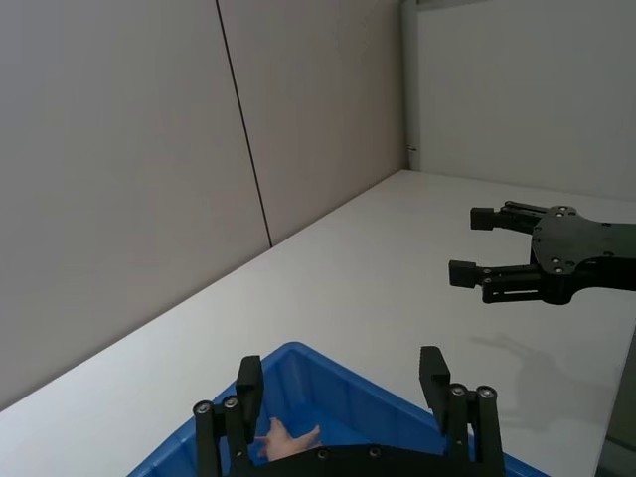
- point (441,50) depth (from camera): 74.5 centimetres
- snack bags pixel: Not found
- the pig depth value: 32.2 centimetres
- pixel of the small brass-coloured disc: Not found
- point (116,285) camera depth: 47.7 centimetres
